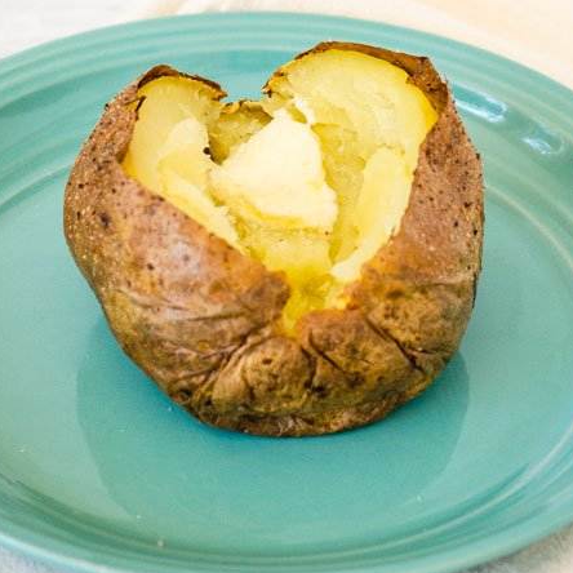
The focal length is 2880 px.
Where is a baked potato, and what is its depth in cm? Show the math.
Position in the image: (285, 235)
Edges: (67, 244), (478, 231)
Span in pixels = sqrt((478 - 67)^2 + (244 - 231)^2) = 411 px
Actual span: about 8.6 cm
Depth = focal length * actual span / span in pixels = 2880 * 8.6 / 411 = 60.3 cm
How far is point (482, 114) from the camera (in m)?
0.693
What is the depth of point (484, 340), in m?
0.637
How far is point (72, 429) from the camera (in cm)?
61.2
